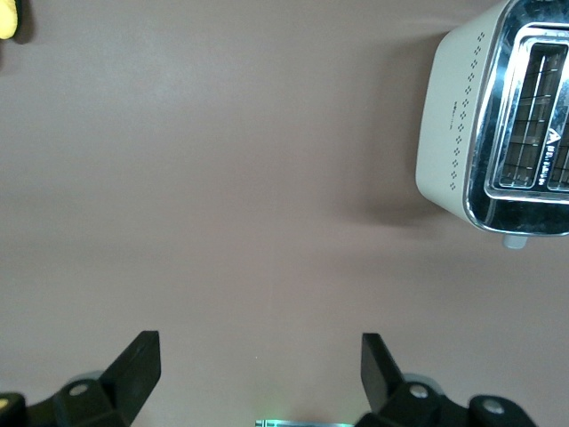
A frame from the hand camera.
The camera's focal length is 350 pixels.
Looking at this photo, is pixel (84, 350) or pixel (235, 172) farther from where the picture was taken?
pixel (84, 350)
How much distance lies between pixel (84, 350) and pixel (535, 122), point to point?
around 767 millimeters
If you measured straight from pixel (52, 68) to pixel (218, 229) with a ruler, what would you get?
around 340 millimeters
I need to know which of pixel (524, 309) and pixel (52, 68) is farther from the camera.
pixel (524, 309)
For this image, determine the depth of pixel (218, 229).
around 564 millimeters
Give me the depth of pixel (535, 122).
around 357 millimeters
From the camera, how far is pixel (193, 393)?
around 647 millimeters
